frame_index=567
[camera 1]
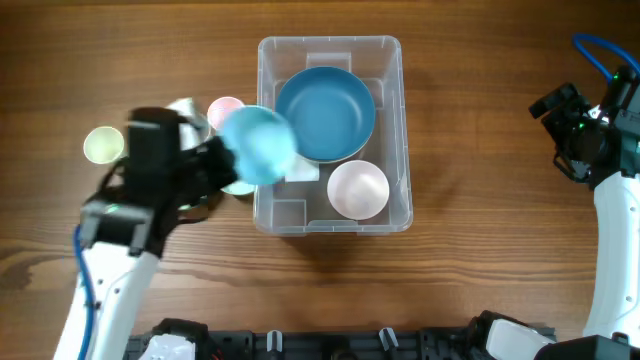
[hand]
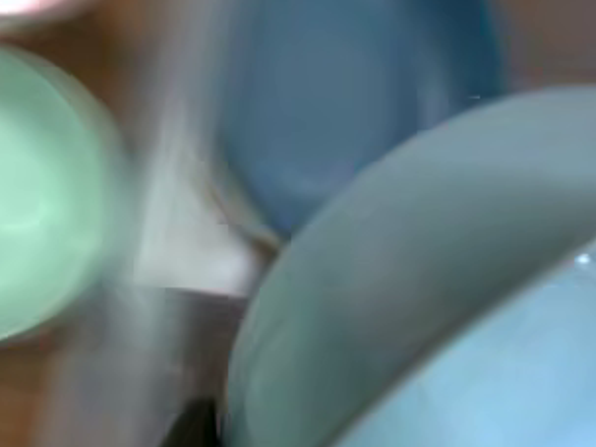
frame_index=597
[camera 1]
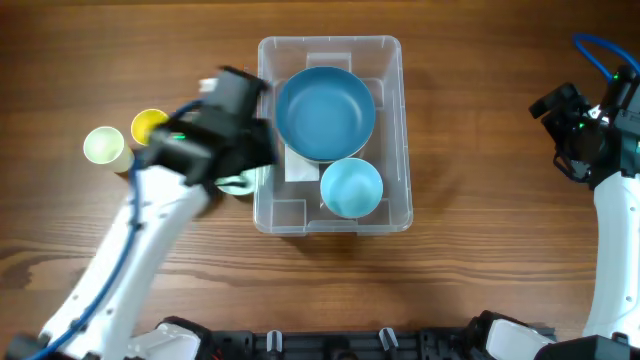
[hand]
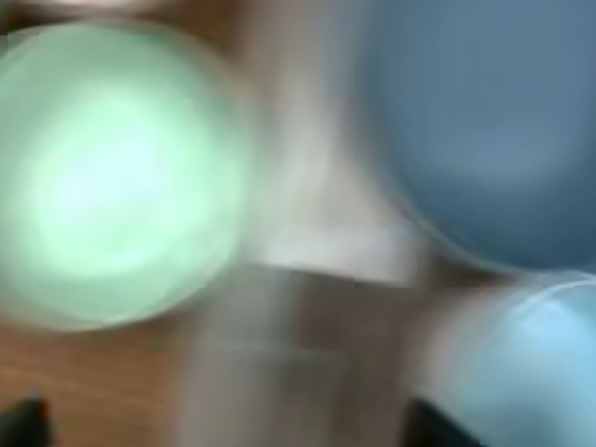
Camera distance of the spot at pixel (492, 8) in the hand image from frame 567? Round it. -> 37 centimetres
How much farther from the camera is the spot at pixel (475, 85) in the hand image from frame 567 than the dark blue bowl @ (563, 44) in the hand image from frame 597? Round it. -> 6 centimetres
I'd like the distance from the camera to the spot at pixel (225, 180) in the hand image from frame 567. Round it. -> 34 centimetres
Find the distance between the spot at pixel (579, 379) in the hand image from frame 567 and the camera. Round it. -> 13 centimetres
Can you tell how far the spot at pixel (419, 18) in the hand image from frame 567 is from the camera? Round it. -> 39 centimetres
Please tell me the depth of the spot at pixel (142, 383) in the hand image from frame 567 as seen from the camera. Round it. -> 32 centimetres
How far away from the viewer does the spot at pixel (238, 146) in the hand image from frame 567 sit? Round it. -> 34 centimetres
